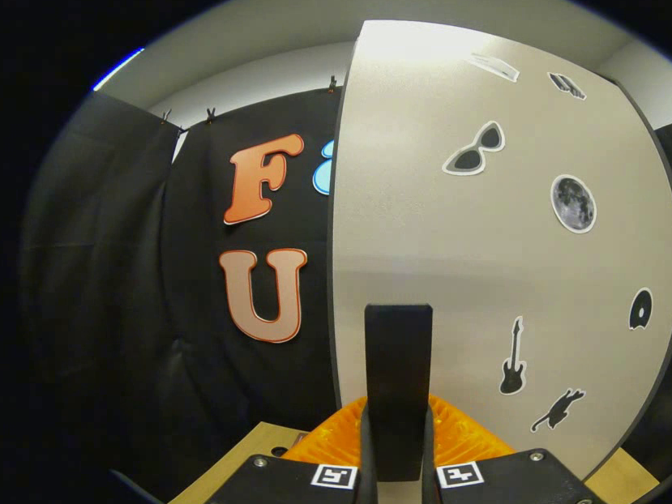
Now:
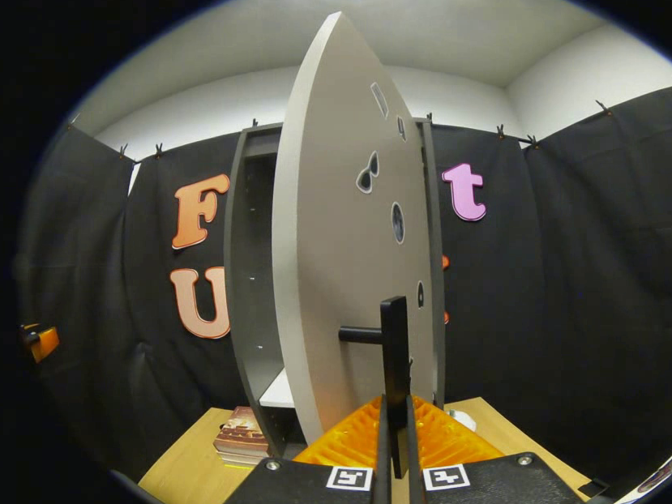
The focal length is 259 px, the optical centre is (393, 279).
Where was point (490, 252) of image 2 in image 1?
hidden
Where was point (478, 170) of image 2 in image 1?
hidden
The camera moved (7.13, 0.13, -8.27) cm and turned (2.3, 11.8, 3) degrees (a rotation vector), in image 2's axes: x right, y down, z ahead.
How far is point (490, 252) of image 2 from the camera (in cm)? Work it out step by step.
Same point in image 1: hidden, so can't triangulate
Depth ≈ 56.8 cm
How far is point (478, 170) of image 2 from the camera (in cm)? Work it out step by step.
Same point in image 1: hidden, so can't triangulate
Depth ≈ 56.1 cm
